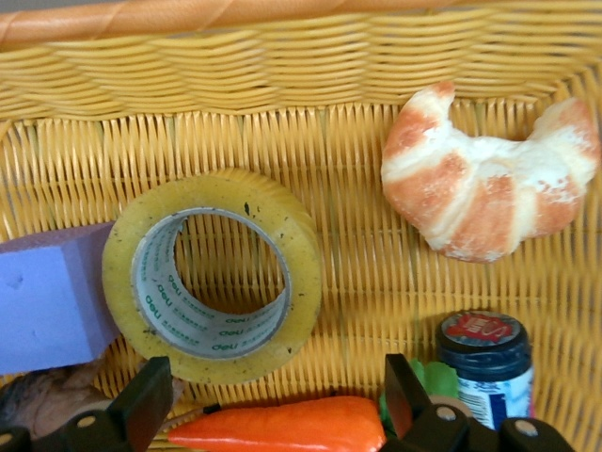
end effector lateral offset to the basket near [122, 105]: Left by 9cm.
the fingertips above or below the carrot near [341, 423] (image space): Above.
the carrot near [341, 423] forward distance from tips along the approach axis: 4cm.
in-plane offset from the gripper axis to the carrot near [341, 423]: Right by 3cm, then down by 6cm.
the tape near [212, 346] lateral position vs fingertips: Left by 4cm.
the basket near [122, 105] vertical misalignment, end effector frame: Up by 12cm.
